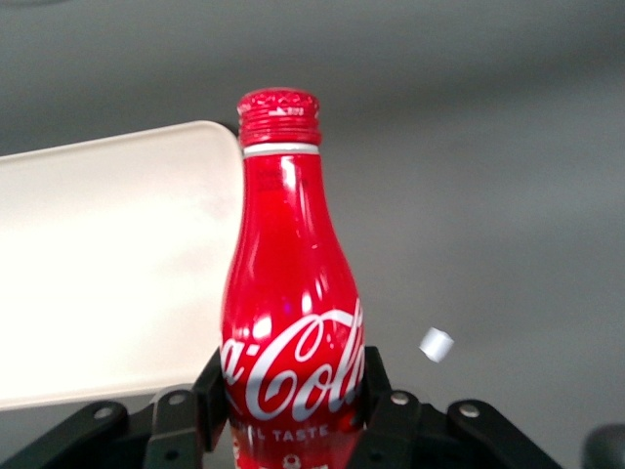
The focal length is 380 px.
### distance from camera to the coke bottle located at column 291, row 323? Tell me briefly.
109 millimeters.

### distance from camera to pixel column 183, row 230? Tell me briefly.
372 millimeters.

### distance from camera to pixel column 301, row 152? Tell me briefly.
117 millimeters.

### distance from camera to pixel column 415, row 168? Tell me briefly.
353 millimeters.

### distance from camera to pixel column 388, row 450? Tell me briefly.
77 millimeters.

### distance from camera to pixel column 104, row 198? Tell me briefly.
370 millimeters.

